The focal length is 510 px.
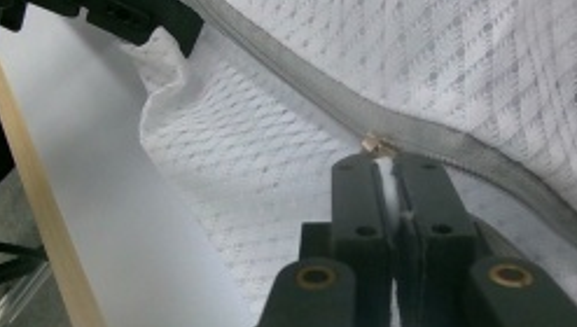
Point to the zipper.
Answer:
(276, 43)

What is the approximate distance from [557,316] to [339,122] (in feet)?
0.414

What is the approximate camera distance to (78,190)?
0.895ft

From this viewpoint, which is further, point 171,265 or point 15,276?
point 15,276

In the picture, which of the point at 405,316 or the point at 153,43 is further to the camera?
the point at 153,43

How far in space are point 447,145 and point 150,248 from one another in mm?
137

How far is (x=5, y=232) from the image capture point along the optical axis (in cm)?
157.8

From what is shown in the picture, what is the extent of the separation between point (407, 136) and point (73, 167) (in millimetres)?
200

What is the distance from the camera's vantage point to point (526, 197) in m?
0.126

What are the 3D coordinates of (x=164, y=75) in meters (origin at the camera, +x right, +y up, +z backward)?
(-0.052, 0.038, -0.224)

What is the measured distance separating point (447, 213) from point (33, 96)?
331 millimetres

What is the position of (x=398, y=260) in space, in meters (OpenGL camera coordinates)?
(0.020, -0.017, -0.088)

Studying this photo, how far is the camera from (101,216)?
25.2 cm

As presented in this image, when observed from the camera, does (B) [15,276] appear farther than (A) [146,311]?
Yes

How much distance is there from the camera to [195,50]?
0.229m

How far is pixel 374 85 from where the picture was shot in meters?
0.165

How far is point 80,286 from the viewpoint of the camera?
0.240 metres

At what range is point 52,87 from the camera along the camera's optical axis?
1.112 ft
